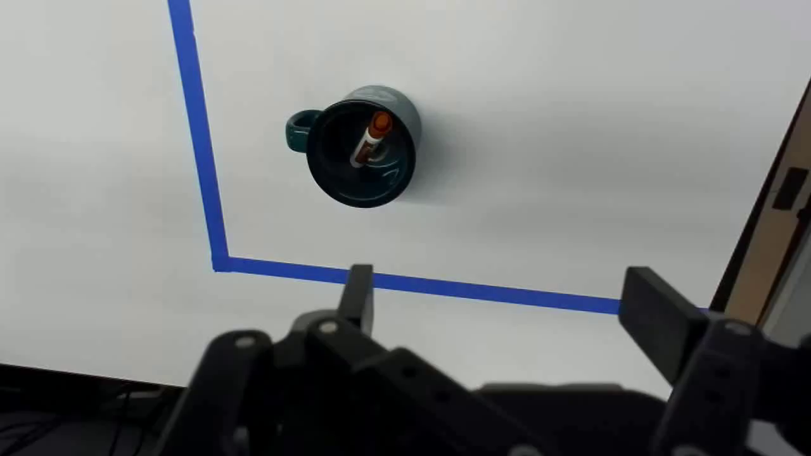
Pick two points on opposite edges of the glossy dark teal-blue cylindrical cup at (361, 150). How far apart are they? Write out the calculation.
Real size ≈ 10.1 cm
Opposite edges: (341, 100), (383, 204)
Size in the image = sqrt((383 - 341)^2 + (204 - 100)^2) = 112 px
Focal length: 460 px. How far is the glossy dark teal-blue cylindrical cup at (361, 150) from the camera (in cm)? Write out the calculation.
Depth = focal length * real size / size in the image = 460 * 10.1 / 112 = 41.5 cm
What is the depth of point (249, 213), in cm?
58.1
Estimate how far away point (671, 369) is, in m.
0.132
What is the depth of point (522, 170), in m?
0.508
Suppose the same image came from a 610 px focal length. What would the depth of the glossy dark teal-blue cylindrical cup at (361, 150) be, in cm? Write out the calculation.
Depth = focal length * real size / size in the image = 610 * 10.1 / 112 = 55.0 cm
